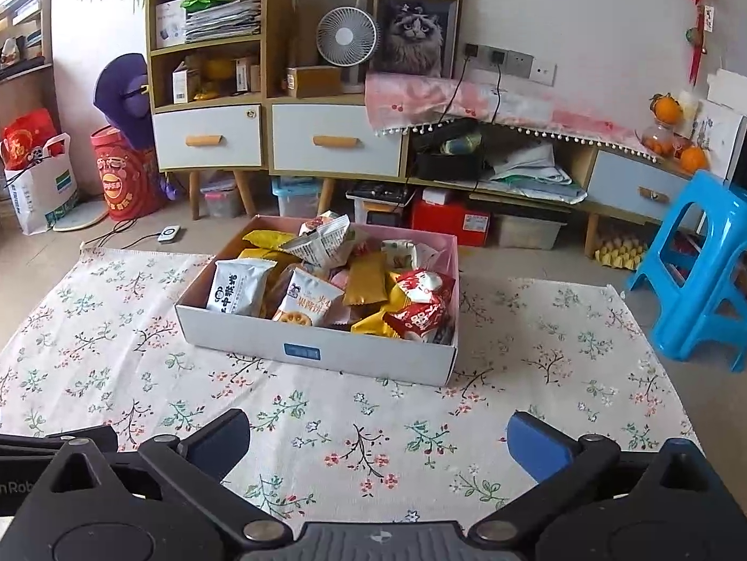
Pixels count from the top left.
Prompt: How much jaw opening does the red snack packet at column 418, row 320 require? Tell me briefly.
Response: My estimate is 4.2 centimeters.

